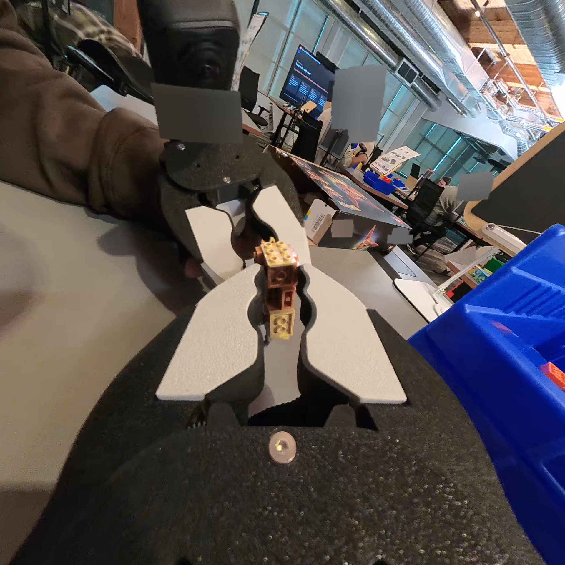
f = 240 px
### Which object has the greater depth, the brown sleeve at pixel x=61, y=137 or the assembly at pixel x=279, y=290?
the brown sleeve

